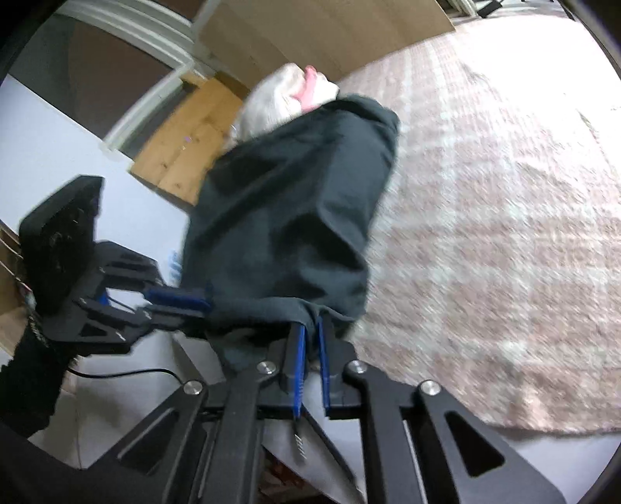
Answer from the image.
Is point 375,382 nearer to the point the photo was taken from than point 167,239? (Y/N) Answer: Y
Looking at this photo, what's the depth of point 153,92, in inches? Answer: 18.1in or so.
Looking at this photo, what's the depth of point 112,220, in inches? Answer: 16.5in or so.
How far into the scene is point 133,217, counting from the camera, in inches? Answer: 18.0in, roughly.
